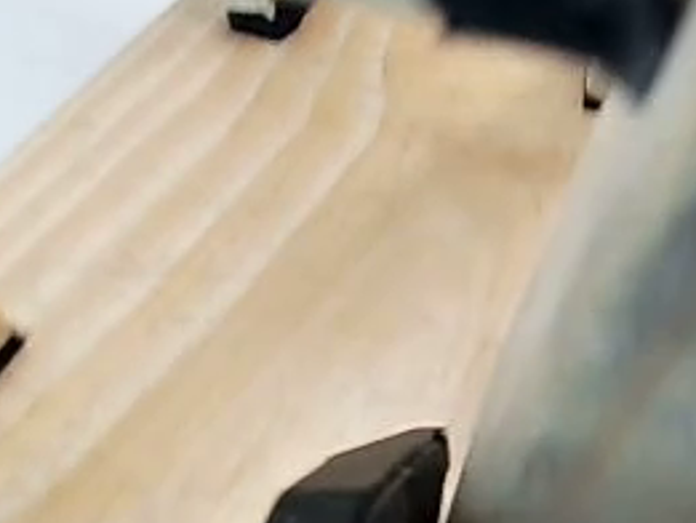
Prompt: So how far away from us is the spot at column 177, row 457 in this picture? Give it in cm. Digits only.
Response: 13.9

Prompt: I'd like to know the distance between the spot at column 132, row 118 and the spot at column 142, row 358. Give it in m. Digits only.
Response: 0.083

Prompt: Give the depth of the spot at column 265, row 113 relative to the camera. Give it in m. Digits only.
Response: 0.208

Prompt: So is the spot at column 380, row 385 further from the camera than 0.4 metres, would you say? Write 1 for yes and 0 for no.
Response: 0

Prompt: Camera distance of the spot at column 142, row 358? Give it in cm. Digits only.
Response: 15.2

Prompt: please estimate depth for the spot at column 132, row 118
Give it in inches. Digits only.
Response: 8.6

